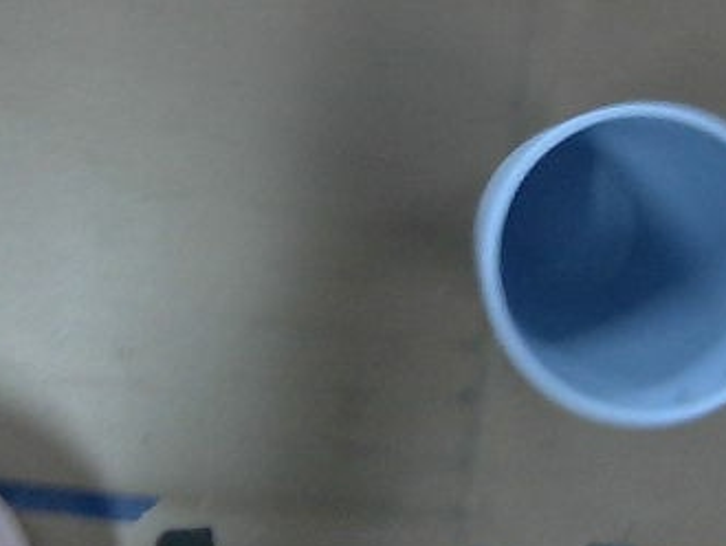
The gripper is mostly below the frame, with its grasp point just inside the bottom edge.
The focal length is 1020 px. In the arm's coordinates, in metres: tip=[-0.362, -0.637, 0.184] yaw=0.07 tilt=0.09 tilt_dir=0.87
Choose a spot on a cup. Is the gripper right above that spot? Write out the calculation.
Cup: pixel (641, 232)
Going straight down, the gripper lands at: (444, 322)
Gap right in the image ≈ 0.067 m
Gap up in the image ≈ 0.030 m
Image right, in the arm's axes = (cos(yaw), sin(yaw)) = (cos(0.07), sin(0.07)) = (0.998, 0.070)
Image up, in the arm's axes = (-sin(yaw), cos(yaw)) = (-0.070, 0.998)
Move = gap right · image right + gap up · image up = 0.067 · (0.998, 0.070) + 0.030 · (-0.070, 0.998) = (0.065, 0.035) m
Target = tip + move = (-0.362, -0.637) + (0.065, 0.035) = (-0.297, -0.602) m
Distance to move = √(0.065² + 0.035²) = 0.074 m
Lined up (within 0.02 m)? 0.074 ≥ 0.02, so no
